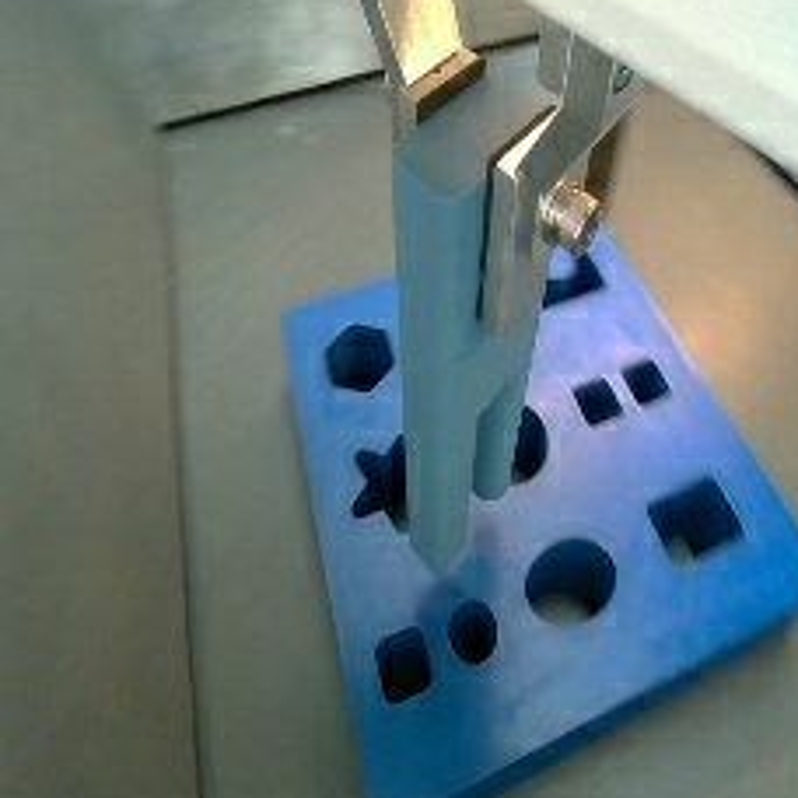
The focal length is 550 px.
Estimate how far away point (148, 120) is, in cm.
53.1
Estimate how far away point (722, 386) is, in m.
0.38
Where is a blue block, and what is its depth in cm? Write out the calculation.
Location: (638, 544)
Edge pixels: (326, 569), (764, 473)
Size in the image = √((764 - 326)² + (569 - 473)²) = 448 px
Physical size ≈ 23.1 cm
Distance from the camera = focal length · physical size / size in the image = 550 · 23.1 / 448 = 28.4 cm
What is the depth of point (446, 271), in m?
0.13
